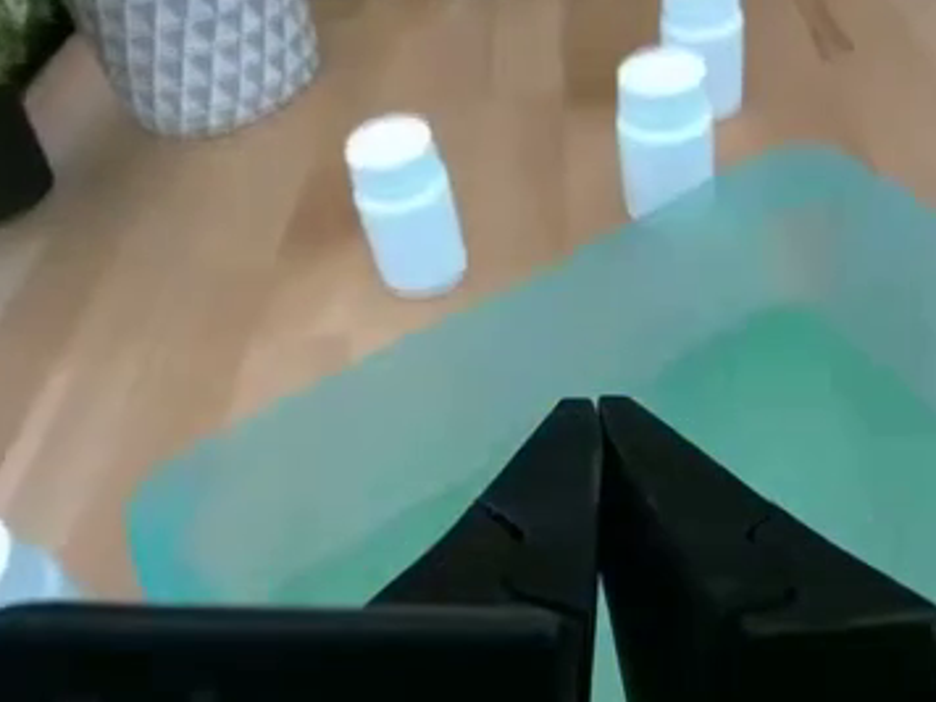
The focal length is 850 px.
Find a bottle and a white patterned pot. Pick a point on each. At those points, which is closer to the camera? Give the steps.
Bottle: at (398, 174), depth ~ 33.2 cm
White patterned pot: at (187, 1), depth ~ 44.8 cm
Depths: 33.2 < 44.8
Closer to the camera: bottle
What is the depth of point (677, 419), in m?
0.30
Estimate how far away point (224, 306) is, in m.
0.39
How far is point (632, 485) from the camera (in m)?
0.08
